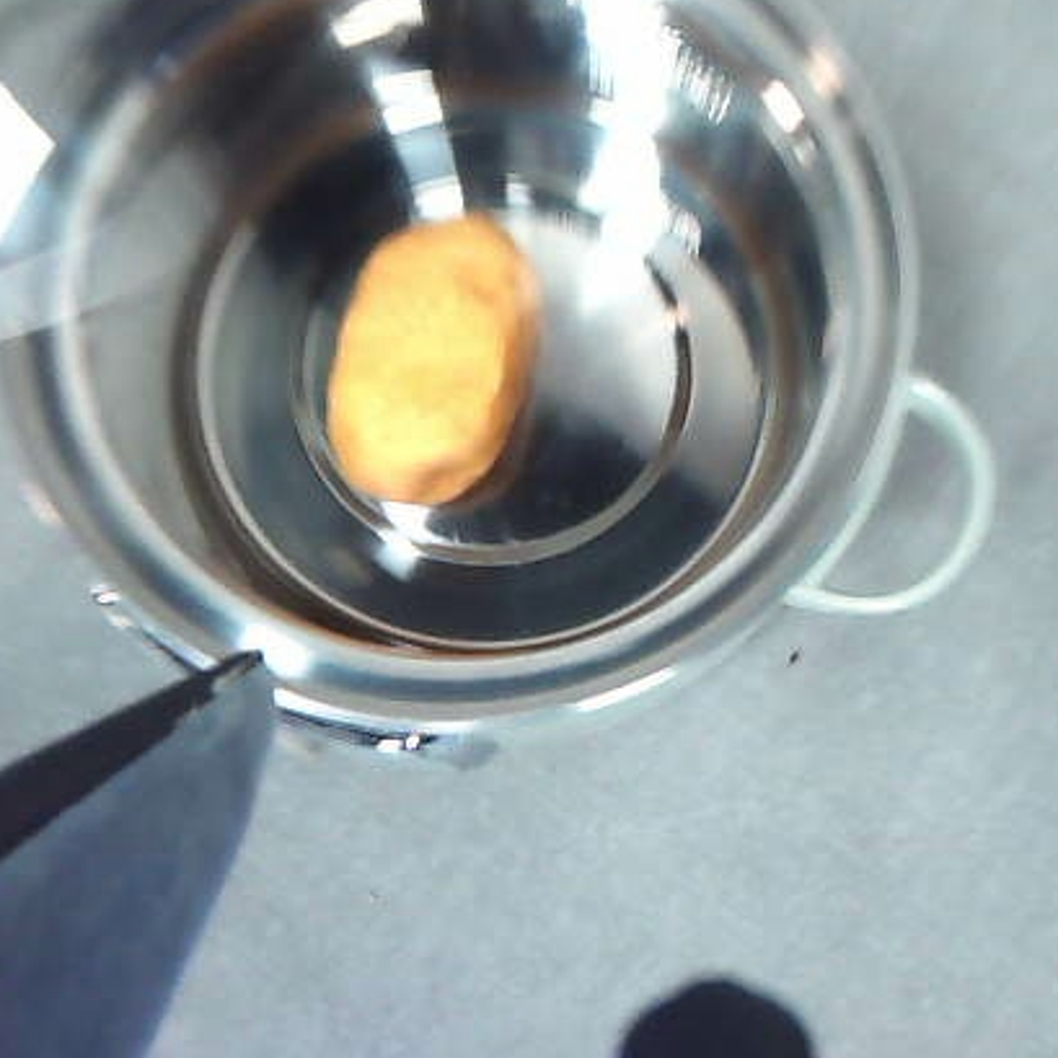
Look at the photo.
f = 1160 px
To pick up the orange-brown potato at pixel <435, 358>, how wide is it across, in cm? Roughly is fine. Roughly 6 cm.
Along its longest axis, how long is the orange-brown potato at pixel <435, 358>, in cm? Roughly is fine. Roughly 9 cm.
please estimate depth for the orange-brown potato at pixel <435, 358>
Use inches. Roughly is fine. Roughly 13 in.
